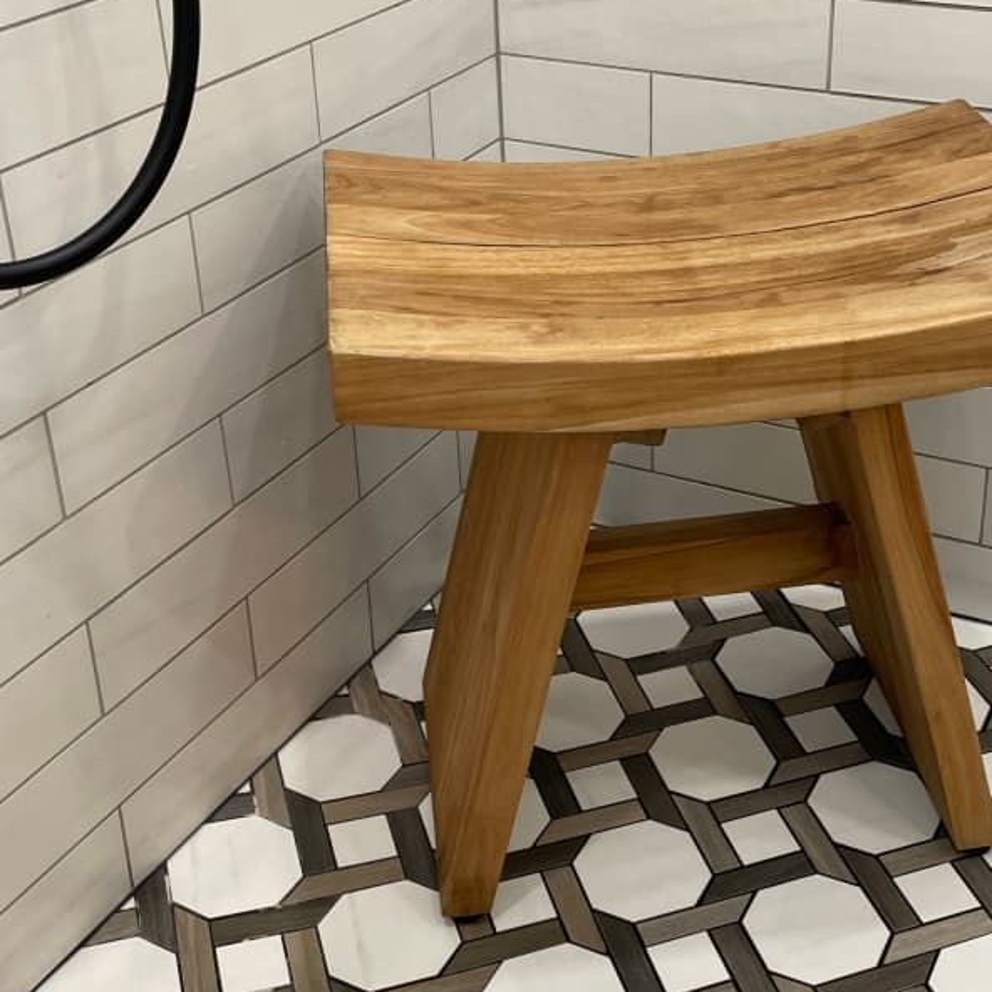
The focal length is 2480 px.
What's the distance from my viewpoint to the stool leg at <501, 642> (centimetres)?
166
